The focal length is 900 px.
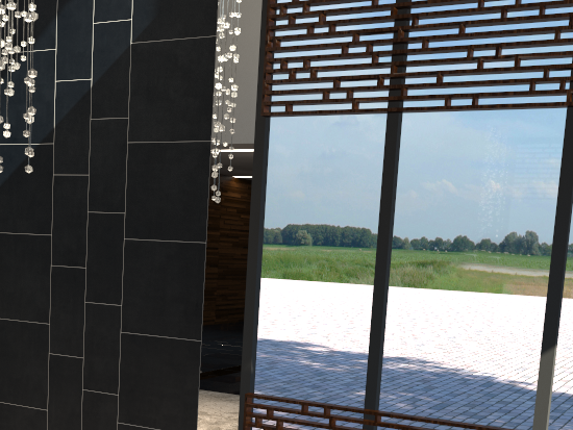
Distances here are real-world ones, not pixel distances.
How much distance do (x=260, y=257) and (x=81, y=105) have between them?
152 cm

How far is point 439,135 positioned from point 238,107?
113cm

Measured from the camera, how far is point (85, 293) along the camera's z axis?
5.45 m

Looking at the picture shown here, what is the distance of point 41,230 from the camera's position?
562cm

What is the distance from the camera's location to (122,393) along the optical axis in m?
5.30

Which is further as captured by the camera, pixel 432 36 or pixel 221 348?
pixel 221 348

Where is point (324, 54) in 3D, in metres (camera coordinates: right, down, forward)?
(0.18, -0.80, 4.87)

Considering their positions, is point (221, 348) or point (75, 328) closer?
point (221, 348)

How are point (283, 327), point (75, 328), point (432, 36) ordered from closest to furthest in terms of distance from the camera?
point (432, 36) → point (283, 327) → point (75, 328)

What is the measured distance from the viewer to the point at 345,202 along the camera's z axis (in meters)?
4.76

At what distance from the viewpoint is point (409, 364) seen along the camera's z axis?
4.56 meters

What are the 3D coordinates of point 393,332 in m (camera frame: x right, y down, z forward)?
(0.54, 0.60, 4.61)

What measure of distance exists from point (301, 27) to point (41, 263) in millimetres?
2169

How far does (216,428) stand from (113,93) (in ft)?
6.75

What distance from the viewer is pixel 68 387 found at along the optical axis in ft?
18.0

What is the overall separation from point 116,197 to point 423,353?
2061mm

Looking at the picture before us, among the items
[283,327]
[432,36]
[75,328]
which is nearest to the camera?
[432,36]

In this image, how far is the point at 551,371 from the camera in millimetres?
4220

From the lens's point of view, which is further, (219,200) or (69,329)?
(69,329)

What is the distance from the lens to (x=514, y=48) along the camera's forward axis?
4.41 metres

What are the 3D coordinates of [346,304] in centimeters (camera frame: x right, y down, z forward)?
(31, 47, 472)

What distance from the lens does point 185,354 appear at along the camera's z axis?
5125mm

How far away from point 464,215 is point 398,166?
16.3 inches
